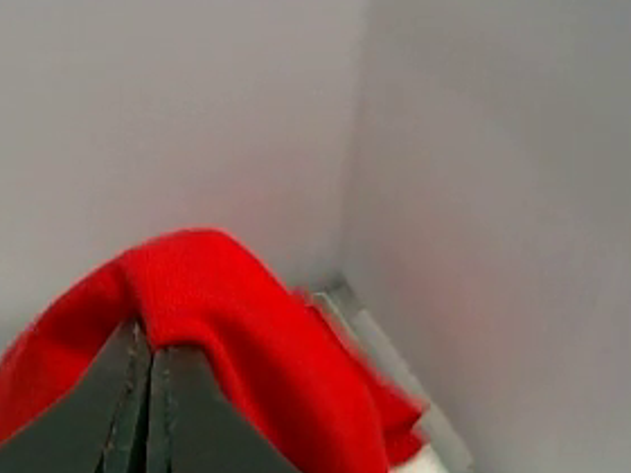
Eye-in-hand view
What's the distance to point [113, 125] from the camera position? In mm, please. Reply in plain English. Point [113, 125] sits about 846 millimetres away.
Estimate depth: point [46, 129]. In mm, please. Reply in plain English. Its depth is about 816 millimetres.
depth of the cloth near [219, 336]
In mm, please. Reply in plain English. 131 millimetres, roughly.
